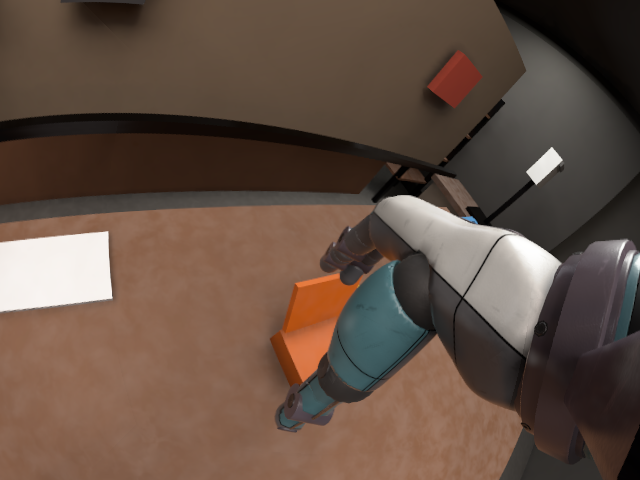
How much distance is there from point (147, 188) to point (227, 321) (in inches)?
53.84

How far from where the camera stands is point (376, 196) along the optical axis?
8.538ft

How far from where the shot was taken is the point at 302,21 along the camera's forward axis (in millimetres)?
447

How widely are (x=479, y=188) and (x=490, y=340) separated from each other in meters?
2.92

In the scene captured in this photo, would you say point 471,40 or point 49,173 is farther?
point 49,173

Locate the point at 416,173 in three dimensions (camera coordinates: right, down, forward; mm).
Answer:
(1039, -716, 2748)

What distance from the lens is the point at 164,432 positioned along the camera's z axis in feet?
0.90

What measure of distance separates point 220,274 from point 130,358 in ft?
0.74

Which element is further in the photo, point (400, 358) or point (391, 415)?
point (391, 415)

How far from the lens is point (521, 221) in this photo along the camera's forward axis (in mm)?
2122

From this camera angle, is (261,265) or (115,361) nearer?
(115,361)

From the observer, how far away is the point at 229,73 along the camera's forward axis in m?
0.49

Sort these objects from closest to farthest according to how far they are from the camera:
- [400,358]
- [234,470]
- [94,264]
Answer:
1. [400,358]
2. [234,470]
3. [94,264]

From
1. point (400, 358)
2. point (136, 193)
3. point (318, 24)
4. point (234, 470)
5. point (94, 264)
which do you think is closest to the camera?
point (400, 358)

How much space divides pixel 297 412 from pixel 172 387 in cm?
30.7

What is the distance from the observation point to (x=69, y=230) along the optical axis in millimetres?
346

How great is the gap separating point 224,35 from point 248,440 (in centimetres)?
71.9

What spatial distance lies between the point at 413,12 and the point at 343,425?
939mm

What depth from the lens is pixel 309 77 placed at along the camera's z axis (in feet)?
1.94

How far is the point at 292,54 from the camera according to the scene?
514mm

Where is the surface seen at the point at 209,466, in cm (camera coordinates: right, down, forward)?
(-15.9, 32.6, 27.3)

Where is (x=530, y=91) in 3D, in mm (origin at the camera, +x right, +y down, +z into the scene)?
(2057, -1451, 1815)

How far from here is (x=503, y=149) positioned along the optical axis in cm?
217.3
